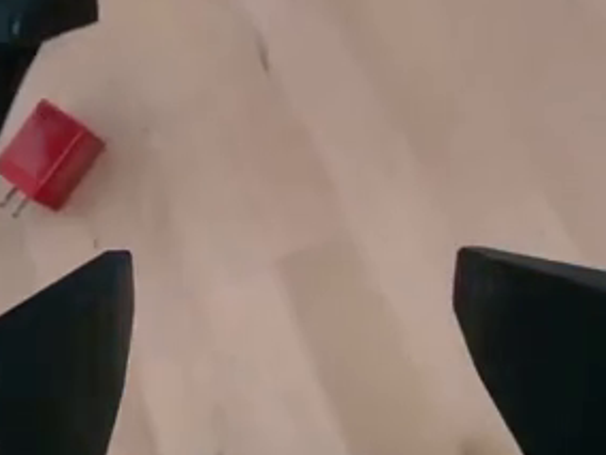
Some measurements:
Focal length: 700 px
Laying a cloth over one half of the frame, right or left, which half leaves the red block near [43, 163] uncovered?
right
Suppose a camera move to centre the red block near [43, 163] is too large. Which side of centre will the red block near [43, 163] end up on, left or right?
right
